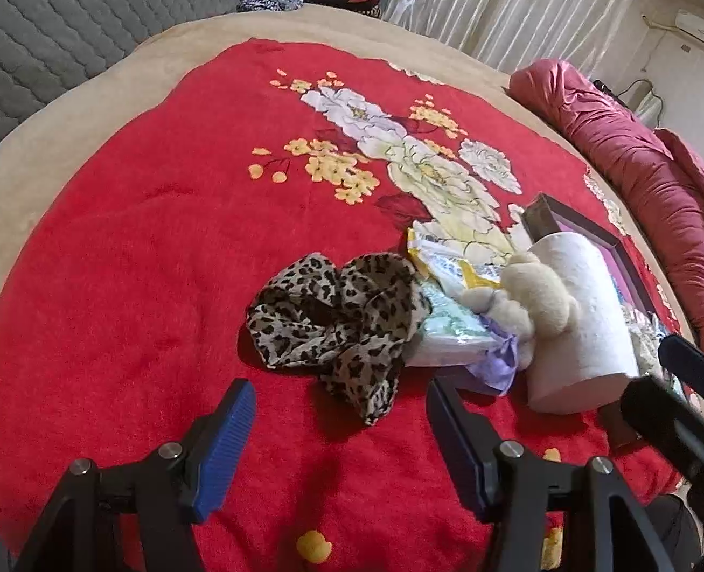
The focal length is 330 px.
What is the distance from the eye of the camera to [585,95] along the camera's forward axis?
2.629 ft

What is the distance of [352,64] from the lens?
51.0 cm

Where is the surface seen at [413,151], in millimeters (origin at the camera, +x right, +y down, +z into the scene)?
(77, -167, 383)

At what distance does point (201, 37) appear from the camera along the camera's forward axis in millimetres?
483

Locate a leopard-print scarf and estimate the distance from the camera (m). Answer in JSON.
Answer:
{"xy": [336, 326], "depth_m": 0.166}

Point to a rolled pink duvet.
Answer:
[670,190]

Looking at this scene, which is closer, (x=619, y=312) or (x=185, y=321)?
(x=185, y=321)

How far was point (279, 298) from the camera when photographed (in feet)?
0.561

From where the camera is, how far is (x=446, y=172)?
375 mm

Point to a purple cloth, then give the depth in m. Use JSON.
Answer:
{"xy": [500, 365], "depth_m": 0.184}

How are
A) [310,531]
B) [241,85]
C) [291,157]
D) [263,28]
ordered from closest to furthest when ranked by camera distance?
[310,531] < [291,157] < [241,85] < [263,28]

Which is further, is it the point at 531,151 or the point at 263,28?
the point at 263,28

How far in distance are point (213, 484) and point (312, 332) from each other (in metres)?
0.102

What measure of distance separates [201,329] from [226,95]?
1.004 ft

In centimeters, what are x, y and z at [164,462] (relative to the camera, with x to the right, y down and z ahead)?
(-4.7, 4.4, 6.5)

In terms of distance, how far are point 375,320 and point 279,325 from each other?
0.049 m

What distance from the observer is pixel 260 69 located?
1.321 feet

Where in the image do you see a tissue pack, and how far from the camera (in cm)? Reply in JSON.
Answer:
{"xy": [447, 330], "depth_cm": 16.0}

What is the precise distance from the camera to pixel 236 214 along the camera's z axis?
22.2cm

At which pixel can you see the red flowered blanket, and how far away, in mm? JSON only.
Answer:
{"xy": [131, 272], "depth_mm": 166}

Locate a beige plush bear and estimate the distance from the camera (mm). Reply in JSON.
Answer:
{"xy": [535, 298], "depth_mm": 187}

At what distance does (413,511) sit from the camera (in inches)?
5.54

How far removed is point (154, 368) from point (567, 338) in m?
0.246
